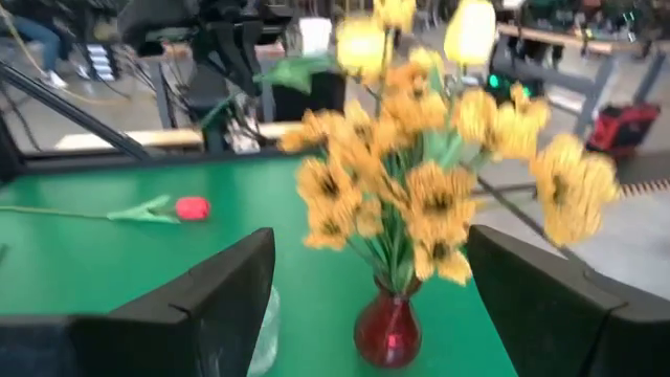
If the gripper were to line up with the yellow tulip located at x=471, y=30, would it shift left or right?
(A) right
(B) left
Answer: (A) right
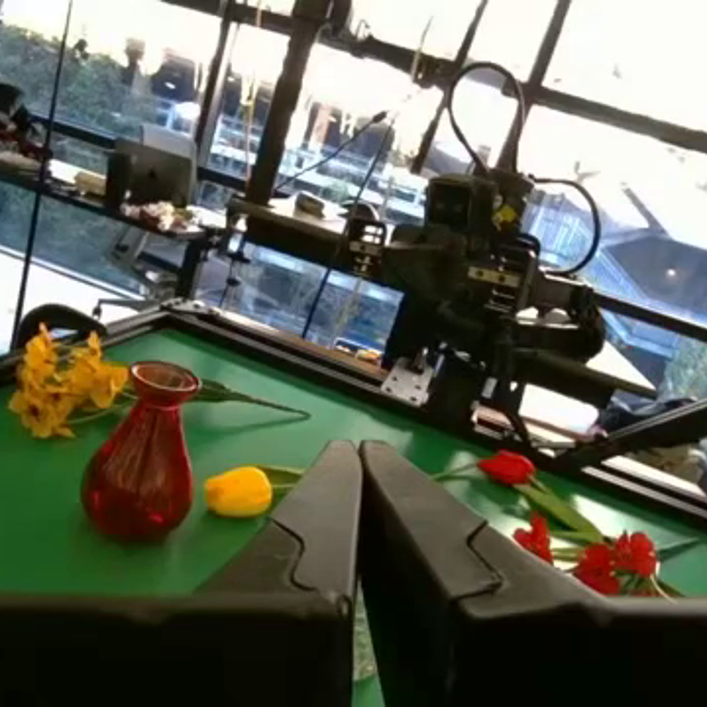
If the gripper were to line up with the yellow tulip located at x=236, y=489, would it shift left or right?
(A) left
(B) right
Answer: (A) left
